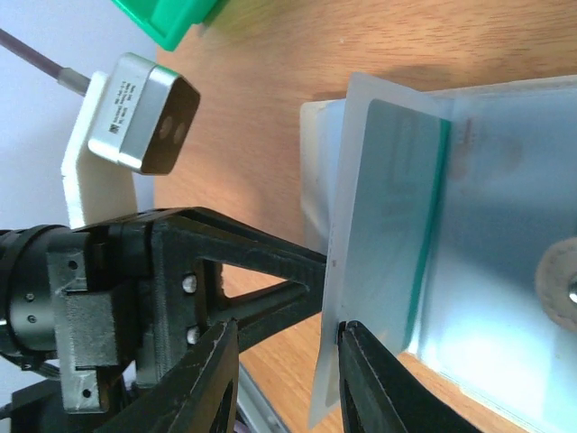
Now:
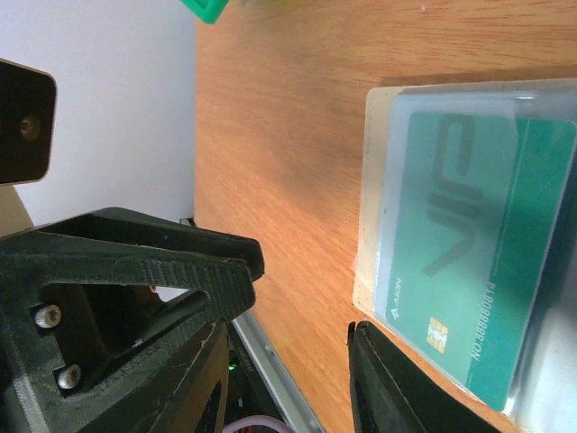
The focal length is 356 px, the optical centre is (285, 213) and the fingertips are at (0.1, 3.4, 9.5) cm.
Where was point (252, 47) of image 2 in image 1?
[209, 73]
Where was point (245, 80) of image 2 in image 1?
[203, 103]
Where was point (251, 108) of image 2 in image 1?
[209, 127]
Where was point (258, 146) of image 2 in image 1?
[215, 161]
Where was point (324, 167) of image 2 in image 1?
[272, 173]
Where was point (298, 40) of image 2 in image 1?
[248, 66]
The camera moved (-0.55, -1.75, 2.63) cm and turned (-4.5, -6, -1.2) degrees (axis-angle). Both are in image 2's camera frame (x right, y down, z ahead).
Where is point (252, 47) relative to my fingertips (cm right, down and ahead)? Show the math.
Same point in image 1: (209, 73)
Lens distortion: small
Corrected for the turn = (209, 73) rotated by (4.5, 6, 1.2) degrees = (249, 41)
Shift in y = 41 - 47 = -6 px, too small to triangulate
Depth by eye ≈ 27.4 cm
Right of the camera = (x - centre x) · depth / focal length = (252 - 285) · 27.4 / 356 = -2.5 cm
Down from the camera = (y - centre y) · depth / focal length = (47 - 213) · 27.4 / 356 = -12.8 cm
Offset = (right, down, depth) - fingertips = (-2.5, -12.8, 27.4) - (0.1, 3.4, 9.5) = (-2.6, -16.2, 17.9) cm
If I closed now, would that point be between the fingertips? no
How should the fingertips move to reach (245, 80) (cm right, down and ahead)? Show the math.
Same point in image 1: (203, 103)
Lens distortion: small
Corrected for the turn = (203, 103) rotated by (4.5, 6, 1.2) degrees = (242, 73)
Shift in y = 73 - 80 = -7 px, too small to triangulate
Depth by eye ≈ 29.3 cm
Right of the camera = (x - centre x) · depth / focal length = (245 - 285) · 29.3 / 356 = -3.3 cm
Down from the camera = (y - centre y) · depth / focal length = (80 - 213) · 29.3 / 356 = -10.9 cm
Offset = (right, down, depth) - fingertips = (-3.3, -10.9, 29.3) - (0.1, 3.4, 9.5) = (-3.4, -14.3, 19.8) cm
If I closed now, would that point be between the fingertips? no
